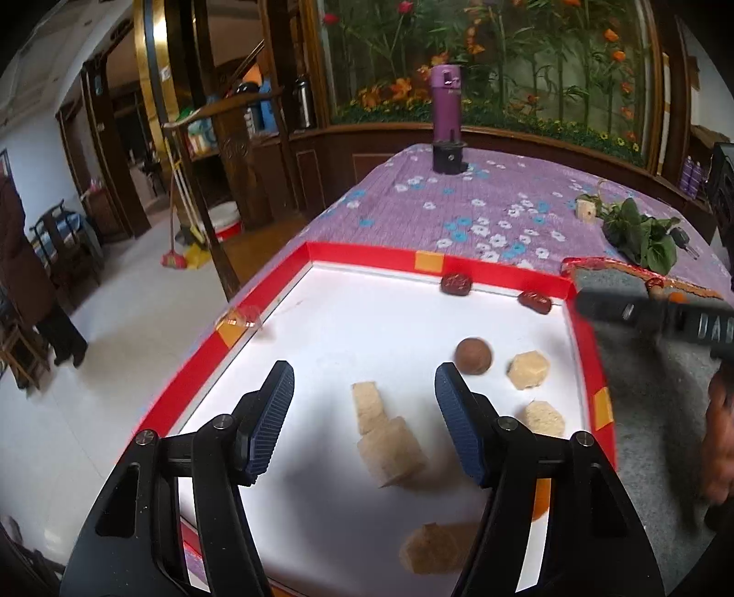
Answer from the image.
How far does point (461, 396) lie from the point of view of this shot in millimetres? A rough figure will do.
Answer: About 91mm
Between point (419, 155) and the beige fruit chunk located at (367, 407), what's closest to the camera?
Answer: The beige fruit chunk located at (367, 407)
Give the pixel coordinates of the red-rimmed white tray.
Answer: (367, 257)
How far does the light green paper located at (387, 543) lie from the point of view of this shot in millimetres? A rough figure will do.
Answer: I can't find the light green paper in this picture.
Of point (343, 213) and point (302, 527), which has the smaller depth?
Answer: Point (302, 527)
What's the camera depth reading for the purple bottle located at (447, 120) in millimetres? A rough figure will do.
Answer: About 488mm
